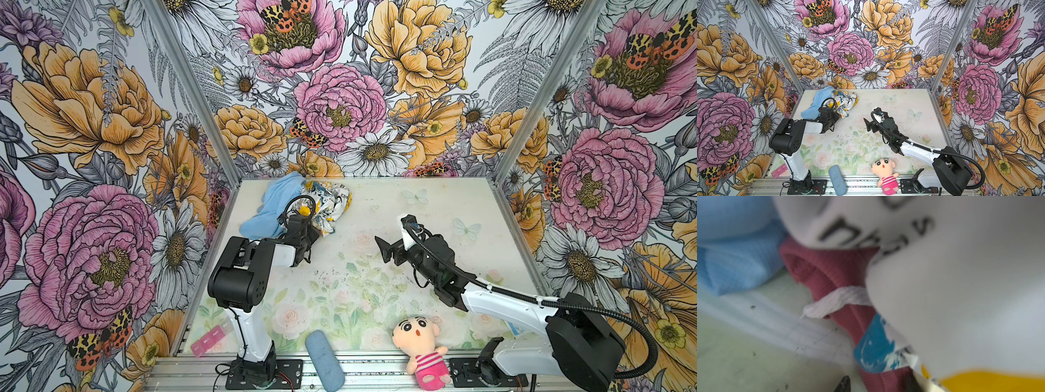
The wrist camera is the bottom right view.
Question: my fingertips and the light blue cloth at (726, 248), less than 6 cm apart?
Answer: no

